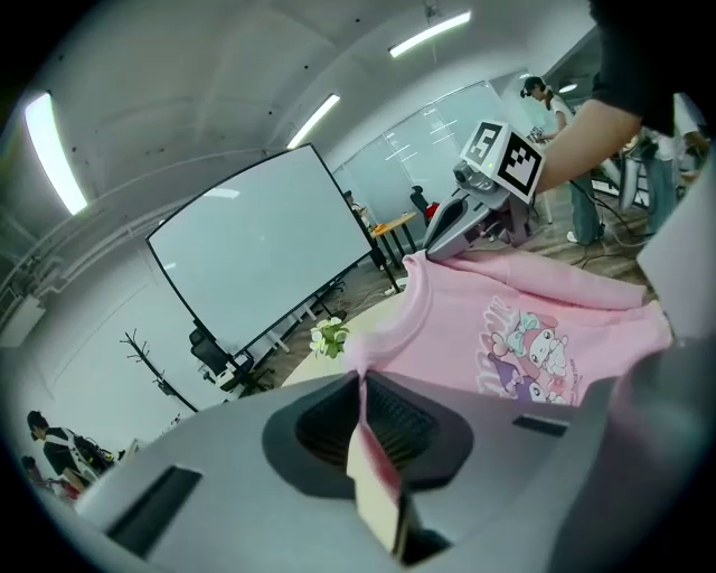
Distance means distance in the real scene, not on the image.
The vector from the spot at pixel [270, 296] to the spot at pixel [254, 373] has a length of 84 in.
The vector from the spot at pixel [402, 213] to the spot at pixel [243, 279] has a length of 125 in.
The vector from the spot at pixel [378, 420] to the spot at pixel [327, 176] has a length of 49 in.
